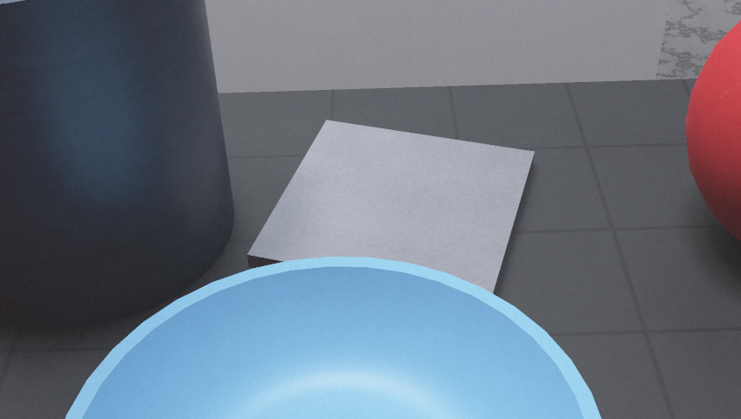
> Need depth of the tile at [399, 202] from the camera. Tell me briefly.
Somewhere near 9.6in.
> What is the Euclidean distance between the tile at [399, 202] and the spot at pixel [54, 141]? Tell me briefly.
The distance is about 3.4in.
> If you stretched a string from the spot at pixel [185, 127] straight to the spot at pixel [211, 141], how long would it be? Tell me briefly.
The distance is about 0.5in.
